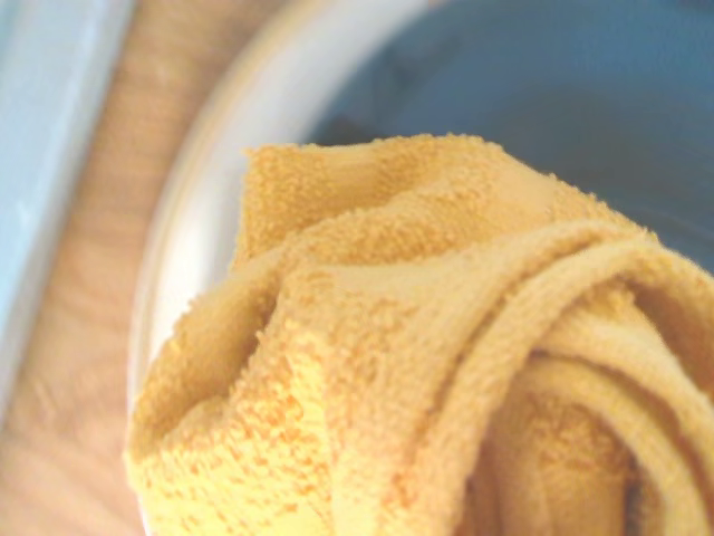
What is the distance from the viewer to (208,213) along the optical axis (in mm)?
177

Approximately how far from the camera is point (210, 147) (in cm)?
18.1

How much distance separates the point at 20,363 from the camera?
0.175 metres

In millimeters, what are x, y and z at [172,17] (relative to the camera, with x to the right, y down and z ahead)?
(-54, -71, 189)

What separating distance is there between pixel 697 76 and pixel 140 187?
6.33 inches

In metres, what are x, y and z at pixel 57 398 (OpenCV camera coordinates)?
(-0.080, 0.033, 0.176)

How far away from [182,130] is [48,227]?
0.143 ft

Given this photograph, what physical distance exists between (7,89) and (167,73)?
1.63 inches

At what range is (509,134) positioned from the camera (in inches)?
7.41

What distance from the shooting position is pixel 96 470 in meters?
0.175

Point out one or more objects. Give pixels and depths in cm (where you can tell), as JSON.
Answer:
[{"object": "cloth", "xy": [423, 369]}, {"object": "blue plate", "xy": [558, 101], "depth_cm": 19.0}]

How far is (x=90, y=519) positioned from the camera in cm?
17.4

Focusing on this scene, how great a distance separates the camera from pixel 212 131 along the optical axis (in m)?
0.183

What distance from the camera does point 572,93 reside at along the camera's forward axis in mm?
191

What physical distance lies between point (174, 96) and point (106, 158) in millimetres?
25
